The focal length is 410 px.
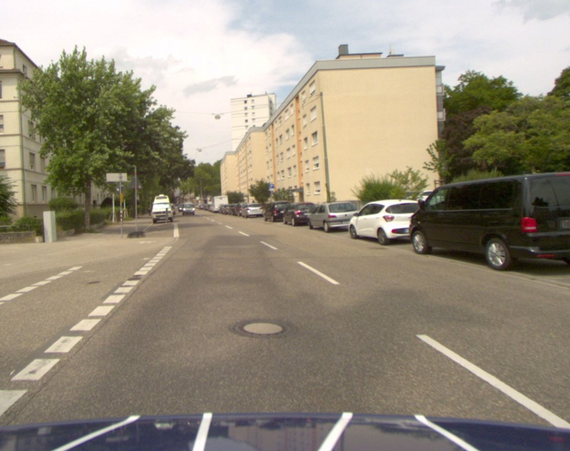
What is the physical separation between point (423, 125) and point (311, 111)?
11669 mm

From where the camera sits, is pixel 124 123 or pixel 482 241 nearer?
pixel 482 241

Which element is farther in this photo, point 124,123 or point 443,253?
point 124,123

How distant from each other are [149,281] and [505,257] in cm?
729

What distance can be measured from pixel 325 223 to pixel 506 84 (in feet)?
131

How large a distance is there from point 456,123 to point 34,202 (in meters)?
42.1

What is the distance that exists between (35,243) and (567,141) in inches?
823

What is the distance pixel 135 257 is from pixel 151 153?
497 inches

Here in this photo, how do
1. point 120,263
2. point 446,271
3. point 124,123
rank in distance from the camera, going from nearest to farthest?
point 446,271 → point 120,263 → point 124,123

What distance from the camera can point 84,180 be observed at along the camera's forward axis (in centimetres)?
2304

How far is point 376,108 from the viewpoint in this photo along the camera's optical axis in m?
45.4

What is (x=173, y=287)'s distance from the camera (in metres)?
7.90

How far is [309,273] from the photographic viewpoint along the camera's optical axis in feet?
29.7

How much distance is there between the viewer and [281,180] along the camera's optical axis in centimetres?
6744

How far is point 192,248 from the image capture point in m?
14.8

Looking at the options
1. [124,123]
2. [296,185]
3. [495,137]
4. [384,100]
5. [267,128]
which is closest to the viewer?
[495,137]

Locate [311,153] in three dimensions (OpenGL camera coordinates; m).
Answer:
(2.56, 8.40, -49.00)

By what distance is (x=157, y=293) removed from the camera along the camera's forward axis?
24.0 ft

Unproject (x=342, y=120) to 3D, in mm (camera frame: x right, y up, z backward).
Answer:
(5587, 11043, -44827)

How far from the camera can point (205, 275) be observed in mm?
8557

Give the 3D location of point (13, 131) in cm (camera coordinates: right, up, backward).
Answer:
(-2361, 815, -3182)

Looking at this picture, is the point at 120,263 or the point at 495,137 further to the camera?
the point at 495,137

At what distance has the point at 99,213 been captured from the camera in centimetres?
3003
